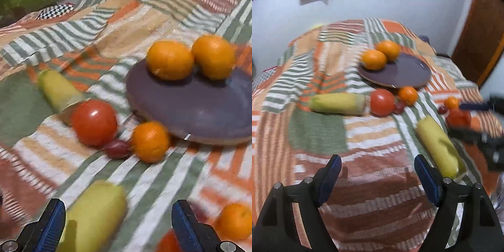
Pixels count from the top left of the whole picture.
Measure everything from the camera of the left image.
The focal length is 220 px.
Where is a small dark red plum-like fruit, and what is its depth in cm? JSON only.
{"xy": [117, 148], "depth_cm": 20.8}
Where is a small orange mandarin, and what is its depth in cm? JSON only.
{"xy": [237, 220], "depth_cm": 15.0}
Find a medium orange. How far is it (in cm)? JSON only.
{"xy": [149, 141], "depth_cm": 19.4}
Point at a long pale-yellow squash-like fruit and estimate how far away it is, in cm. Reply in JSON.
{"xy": [83, 234], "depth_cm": 13.4}
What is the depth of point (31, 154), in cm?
21.8
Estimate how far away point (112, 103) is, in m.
0.263
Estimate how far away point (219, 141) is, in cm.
19.7
